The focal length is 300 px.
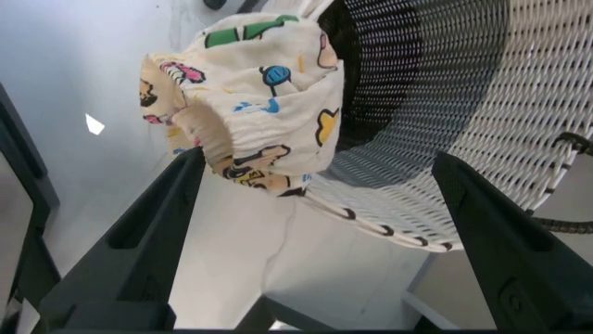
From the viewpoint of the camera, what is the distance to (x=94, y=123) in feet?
1.610

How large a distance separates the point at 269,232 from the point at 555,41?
0.651 m

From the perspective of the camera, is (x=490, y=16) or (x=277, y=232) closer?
(x=490, y=16)

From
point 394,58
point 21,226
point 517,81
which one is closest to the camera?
point 21,226

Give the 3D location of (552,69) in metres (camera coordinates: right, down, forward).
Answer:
(0.368, -0.140, 0.428)

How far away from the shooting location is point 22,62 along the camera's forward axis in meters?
0.419

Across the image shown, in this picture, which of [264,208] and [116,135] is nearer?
[116,135]

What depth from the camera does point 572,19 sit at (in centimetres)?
42.9

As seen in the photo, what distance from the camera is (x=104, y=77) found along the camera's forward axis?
474 millimetres

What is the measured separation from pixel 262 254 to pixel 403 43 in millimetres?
583

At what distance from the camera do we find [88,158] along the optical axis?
509 mm

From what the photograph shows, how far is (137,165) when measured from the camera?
549 mm

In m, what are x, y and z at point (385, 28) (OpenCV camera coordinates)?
(0.181, -0.280, 0.606)

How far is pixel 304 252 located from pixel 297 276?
72mm

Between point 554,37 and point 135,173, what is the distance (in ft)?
2.350

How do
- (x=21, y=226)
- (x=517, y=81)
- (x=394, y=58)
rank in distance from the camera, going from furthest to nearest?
(x=394, y=58) → (x=517, y=81) → (x=21, y=226)

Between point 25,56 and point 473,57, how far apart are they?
697mm

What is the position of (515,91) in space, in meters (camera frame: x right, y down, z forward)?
(0.332, -0.114, 0.451)

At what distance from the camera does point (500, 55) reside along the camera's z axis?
0.486 m

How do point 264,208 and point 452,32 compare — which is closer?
point 452,32

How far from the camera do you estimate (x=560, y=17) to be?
1.438 feet

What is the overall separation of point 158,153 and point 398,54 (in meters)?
0.506

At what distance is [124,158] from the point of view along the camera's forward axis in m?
0.533
